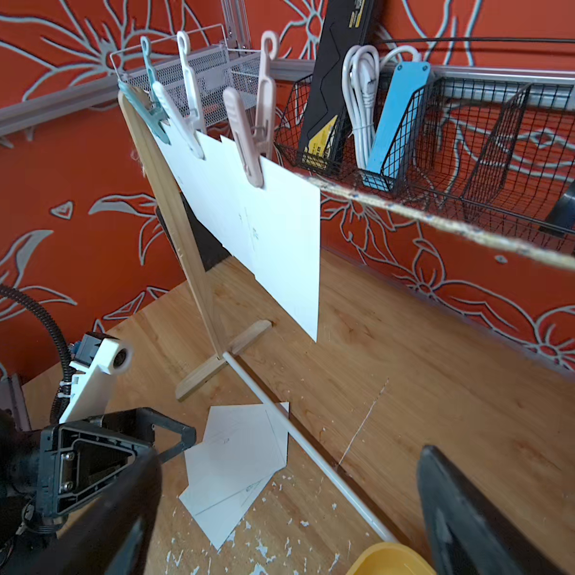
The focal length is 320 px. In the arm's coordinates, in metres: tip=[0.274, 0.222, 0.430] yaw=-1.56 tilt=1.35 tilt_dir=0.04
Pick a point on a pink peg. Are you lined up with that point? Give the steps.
Pink peg: at (243, 134)
Going straight down, the gripper lands: below the image
Gap right in the image ≈ -0.025 m
Gap up in the image ≈ 0.157 m
Image right, in the arm's axes = (cos(yaw), sin(yaw)) = (cos(-1.56), sin(-1.56)) = (0.011, -1.000)
Image up, in the arm's axes = (-sin(yaw), cos(yaw)) = (1.000, 0.011)
Move = gap right * image right + gap up * image up = -0.025 * (0.011, -1.000) + 0.157 * (1.000, 0.011) = (0.157, 0.027) m
Target = tip + move = (0.274, 0.222) + (0.157, 0.027) = (0.431, 0.249) m
Length of the move = sqrt(0.157^2 + 0.027^2) = 0.159 m
Lined up (within 0.02 m)? 0.159 >= 0.02, so no
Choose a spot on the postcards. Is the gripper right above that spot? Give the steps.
Postcards: at (263, 234)
Going straight down, the gripper lands: below the image
Gap right in the image ≈ -0.029 m
Gap up in the image ≈ 0.177 m
Image right, in the arm's axes = (cos(yaw), sin(yaw)) = (cos(-1.56), sin(-1.56)) = (0.011, -1.000)
Image up, in the arm's axes = (-sin(yaw), cos(yaw)) = (1.000, 0.011)
Move = gap right * image right + gap up * image up = -0.029 * (0.011, -1.000) + 0.177 * (1.000, 0.011) = (0.177, 0.031) m
Target = tip + move = (0.274, 0.222) + (0.177, 0.031) = (0.451, 0.253) m
Length of the move = sqrt(0.177^2 + 0.031^2) = 0.180 m
Lined up (within 0.02 m)? 0.180 >= 0.02, so no
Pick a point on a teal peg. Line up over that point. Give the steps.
Teal peg: at (146, 106)
Going straight down, the gripper lands: below the image
Gap right in the image ≈ -0.132 m
Gap up in the image ≈ 0.279 m
Image right, in the arm's axes = (cos(yaw), sin(yaw)) = (cos(-1.56), sin(-1.56)) = (0.011, -1.000)
Image up, in the arm's axes = (-sin(yaw), cos(yaw)) = (1.000, 0.011)
Move = gap right * image right + gap up * image up = -0.132 * (0.011, -1.000) + 0.279 * (1.000, 0.011) = (0.278, 0.135) m
Target = tip + move = (0.274, 0.222) + (0.278, 0.135) = (0.552, 0.357) m
Length of the move = sqrt(0.278^2 + 0.135^2) = 0.309 m
Lined up before moving (within 0.02 m)? 0.309 >= 0.02, so no
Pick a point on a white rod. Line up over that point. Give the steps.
White rod: at (320, 463)
Going straight down, the gripper lands: below the image
Gap right in the image ≈ -0.007 m
Gap up in the image ≈ 0.163 m
Image right, in the arm's axes = (cos(yaw), sin(yaw)) = (cos(-1.56), sin(-1.56)) = (0.011, -1.000)
Image up, in the arm's axes = (-sin(yaw), cos(yaw)) = (1.000, 0.011)
Move = gap right * image right + gap up * image up = -0.007 * (0.011, -1.000) + 0.163 * (1.000, 0.011) = (0.163, 0.009) m
Target = tip + move = (0.274, 0.222) + (0.163, 0.009) = (0.437, 0.231) m
Length of the move = sqrt(0.163^2 + 0.009^2) = 0.163 m
Lined up before moving (within 0.02 m)? 0.163 >= 0.02, so no
